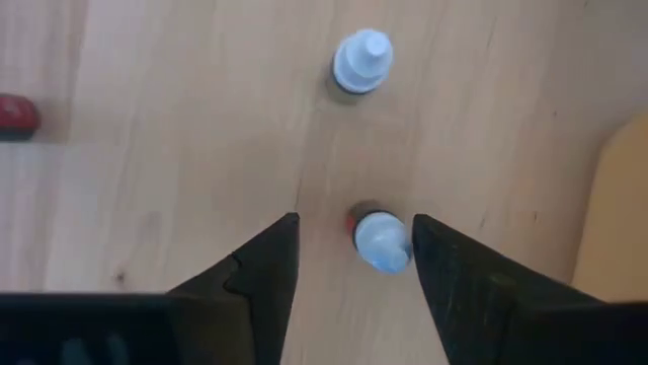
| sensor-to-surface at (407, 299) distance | 141 mm |
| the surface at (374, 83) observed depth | 101 mm |
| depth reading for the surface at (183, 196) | 131 mm |
